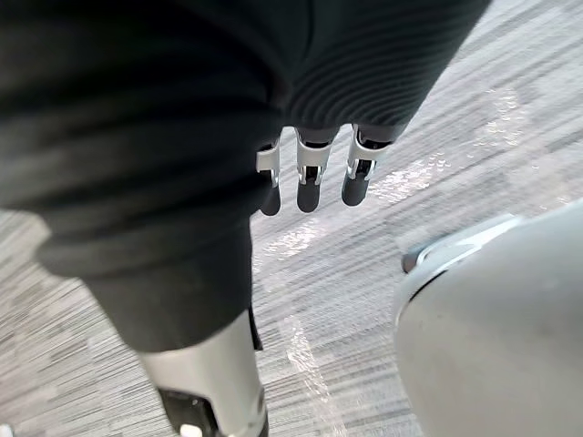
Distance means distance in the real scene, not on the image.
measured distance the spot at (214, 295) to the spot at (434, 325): 0.141 m
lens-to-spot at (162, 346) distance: 0.061 m
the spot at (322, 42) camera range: 0.061 m
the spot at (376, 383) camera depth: 0.555 m
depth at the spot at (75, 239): 0.050 m
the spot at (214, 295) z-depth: 0.062 m
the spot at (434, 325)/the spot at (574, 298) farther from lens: The spot at (434, 325)
